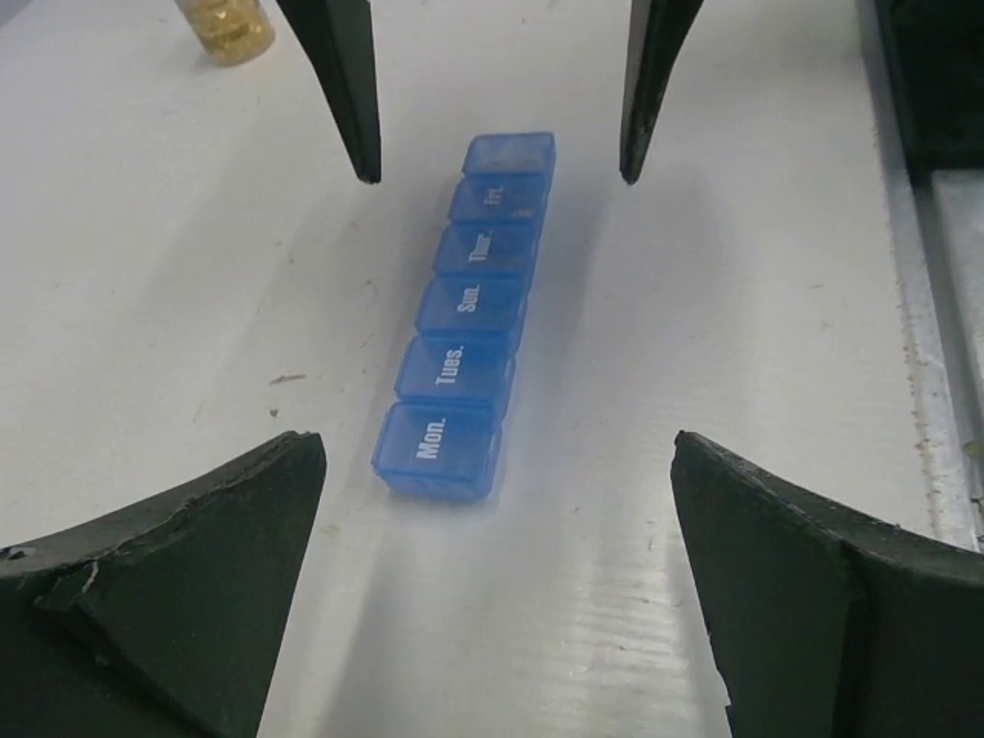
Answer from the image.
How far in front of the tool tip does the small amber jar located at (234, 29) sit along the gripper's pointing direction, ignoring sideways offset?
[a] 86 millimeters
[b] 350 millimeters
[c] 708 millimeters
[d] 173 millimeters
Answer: b
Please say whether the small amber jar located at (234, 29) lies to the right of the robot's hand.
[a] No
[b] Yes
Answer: a
